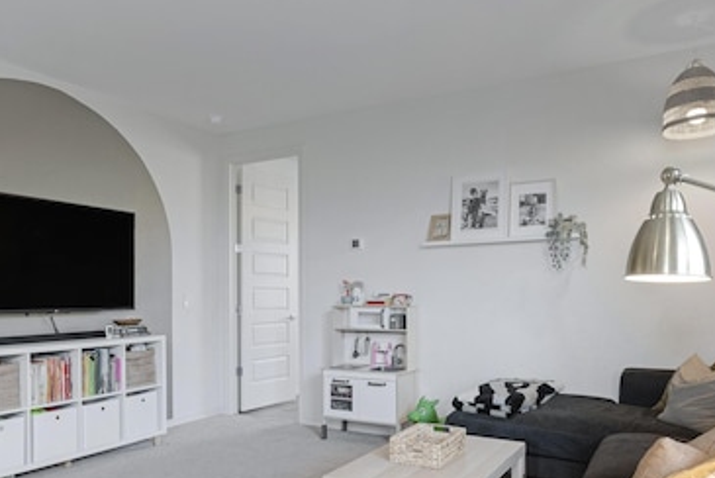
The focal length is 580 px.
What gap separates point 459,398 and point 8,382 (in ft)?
9.04

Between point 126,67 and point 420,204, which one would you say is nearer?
point 126,67

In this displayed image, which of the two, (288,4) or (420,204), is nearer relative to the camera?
(288,4)

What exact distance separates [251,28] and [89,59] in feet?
3.81

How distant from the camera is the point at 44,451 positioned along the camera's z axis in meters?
3.40

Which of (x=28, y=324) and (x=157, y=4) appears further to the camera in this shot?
(x=28, y=324)

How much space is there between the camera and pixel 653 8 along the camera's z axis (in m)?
3.29

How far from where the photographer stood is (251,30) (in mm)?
3409

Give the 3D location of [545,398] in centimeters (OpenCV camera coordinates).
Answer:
(117, 100, 360)

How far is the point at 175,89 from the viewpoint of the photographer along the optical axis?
4.30 meters

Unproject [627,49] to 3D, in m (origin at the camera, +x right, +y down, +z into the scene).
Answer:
(1.65, -1.14, 3.79)

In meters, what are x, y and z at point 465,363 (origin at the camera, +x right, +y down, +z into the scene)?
(0.79, 0.93, 4.27)

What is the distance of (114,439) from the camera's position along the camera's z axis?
385cm

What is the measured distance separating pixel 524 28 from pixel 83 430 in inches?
144

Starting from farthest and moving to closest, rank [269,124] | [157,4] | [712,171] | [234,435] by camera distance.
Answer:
[269,124]
[234,435]
[712,171]
[157,4]

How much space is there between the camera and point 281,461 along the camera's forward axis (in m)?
3.70

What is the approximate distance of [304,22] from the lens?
3337 mm

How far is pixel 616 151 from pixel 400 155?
60.8 inches

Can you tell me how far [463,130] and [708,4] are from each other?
1.65m

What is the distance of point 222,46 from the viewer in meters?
3.61

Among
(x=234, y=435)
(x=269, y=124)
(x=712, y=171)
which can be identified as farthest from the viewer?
(x=269, y=124)

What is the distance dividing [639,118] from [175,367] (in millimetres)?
3919

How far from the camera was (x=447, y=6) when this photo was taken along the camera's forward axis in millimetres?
3207
